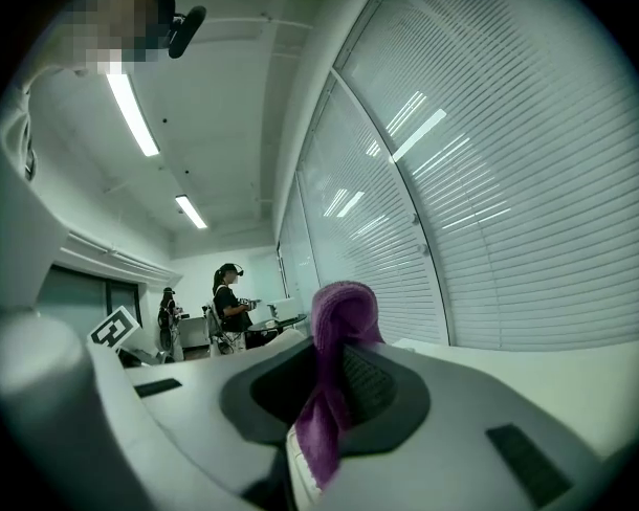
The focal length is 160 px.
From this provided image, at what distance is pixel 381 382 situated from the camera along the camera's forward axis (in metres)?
0.057

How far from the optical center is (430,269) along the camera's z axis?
43.2 cm

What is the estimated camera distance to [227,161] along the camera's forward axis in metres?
2.415

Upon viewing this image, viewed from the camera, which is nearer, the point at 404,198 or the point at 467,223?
the point at 467,223

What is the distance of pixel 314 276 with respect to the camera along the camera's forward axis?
5.055ft

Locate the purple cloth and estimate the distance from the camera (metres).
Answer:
(331,375), 0.089 metres

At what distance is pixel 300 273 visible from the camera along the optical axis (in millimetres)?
2127

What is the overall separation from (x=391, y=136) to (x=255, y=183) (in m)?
3.246

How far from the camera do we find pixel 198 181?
2554mm

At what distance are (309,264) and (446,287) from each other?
1.345 metres

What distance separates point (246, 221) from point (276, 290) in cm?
223.0

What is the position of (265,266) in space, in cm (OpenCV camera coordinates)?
(-151.6, 30.5, 432.9)

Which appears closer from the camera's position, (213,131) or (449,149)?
(449,149)

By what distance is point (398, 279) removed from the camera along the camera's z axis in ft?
1.939

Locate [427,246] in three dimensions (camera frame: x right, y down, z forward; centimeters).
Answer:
(33.9, -3.0, 43.5)

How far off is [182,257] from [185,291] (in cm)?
94.0

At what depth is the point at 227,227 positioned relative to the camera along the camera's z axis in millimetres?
4238

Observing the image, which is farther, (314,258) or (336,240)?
(314,258)
